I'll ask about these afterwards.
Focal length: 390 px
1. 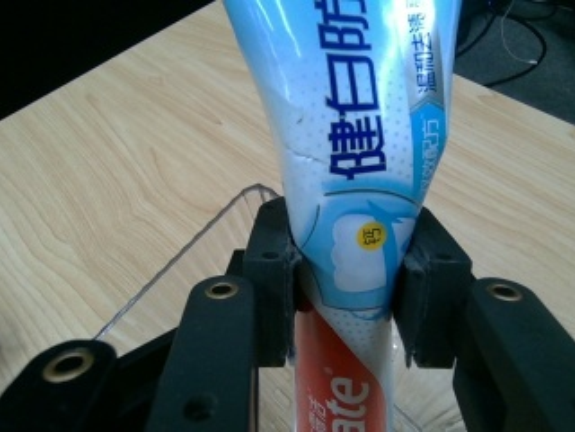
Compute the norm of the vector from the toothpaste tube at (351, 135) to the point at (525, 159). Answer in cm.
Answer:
My estimate is 26.8 centimeters.
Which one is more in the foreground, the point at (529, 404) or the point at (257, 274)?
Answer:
The point at (529, 404).
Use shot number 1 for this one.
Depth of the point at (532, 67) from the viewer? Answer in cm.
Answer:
It's about 131.4 centimeters away.
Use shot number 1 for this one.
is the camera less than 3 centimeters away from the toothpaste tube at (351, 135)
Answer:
nope
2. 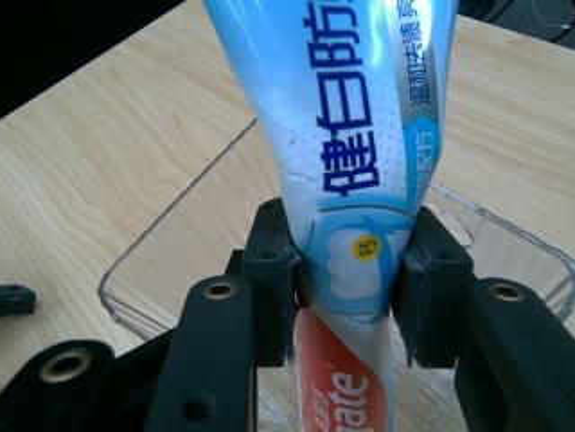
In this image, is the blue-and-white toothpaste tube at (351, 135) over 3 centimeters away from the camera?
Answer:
yep
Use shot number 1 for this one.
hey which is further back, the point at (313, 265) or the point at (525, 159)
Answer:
The point at (525, 159) lies farther out.
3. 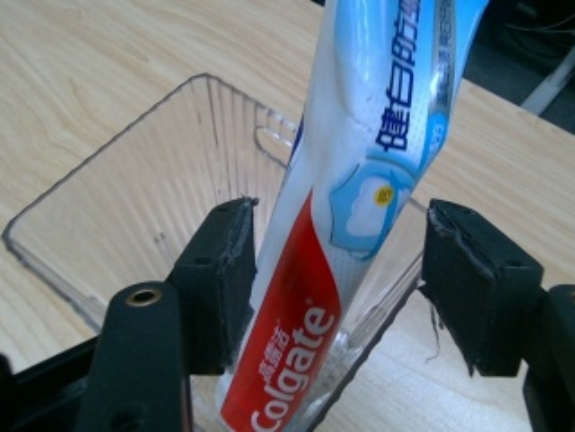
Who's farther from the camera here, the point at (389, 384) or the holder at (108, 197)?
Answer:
The point at (389, 384) is more distant.
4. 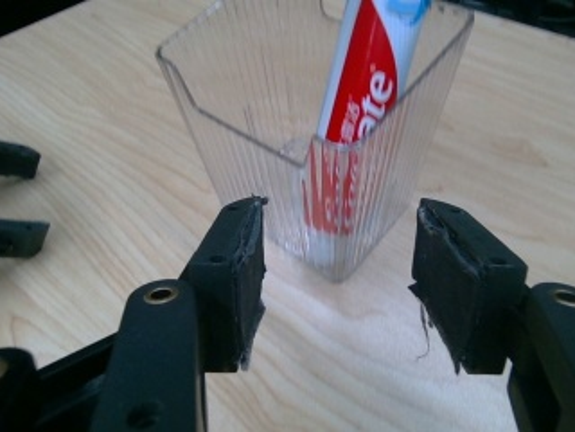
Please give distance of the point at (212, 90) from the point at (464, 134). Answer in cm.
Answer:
18.3 centimeters
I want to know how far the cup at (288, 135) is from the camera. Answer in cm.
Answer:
Maybe 28.1 centimeters.
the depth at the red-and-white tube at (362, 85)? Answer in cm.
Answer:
Around 15.8 centimeters.
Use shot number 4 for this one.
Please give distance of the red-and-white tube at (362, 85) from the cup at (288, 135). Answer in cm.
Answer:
roughly 12.7 centimeters
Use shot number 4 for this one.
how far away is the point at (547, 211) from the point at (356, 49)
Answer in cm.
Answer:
Approximately 16.6 centimeters.
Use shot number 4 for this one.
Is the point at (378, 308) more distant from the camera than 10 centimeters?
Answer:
yep
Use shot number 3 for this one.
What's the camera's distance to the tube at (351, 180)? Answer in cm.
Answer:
Its depth is about 9.6 centimeters.
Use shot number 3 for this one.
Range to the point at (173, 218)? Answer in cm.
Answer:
Approximately 19.3 centimeters.
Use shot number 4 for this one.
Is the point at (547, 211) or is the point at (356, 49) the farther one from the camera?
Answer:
The point at (547, 211) is further.
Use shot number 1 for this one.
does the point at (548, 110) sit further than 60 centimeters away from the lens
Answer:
yep
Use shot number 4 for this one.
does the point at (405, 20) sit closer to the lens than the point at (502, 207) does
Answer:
yep
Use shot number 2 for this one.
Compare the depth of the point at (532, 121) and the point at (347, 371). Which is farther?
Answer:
The point at (532, 121), it's more distant.
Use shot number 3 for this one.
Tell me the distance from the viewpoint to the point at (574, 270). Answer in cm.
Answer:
About 24.2 centimeters from the camera.
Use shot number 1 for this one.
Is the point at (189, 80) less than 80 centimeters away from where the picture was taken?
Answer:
yep
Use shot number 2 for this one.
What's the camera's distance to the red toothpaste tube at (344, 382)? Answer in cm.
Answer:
Somewhere near 8.8 centimeters.
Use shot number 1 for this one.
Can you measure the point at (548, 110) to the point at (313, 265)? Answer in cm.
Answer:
Straight line: 142.5 centimeters.
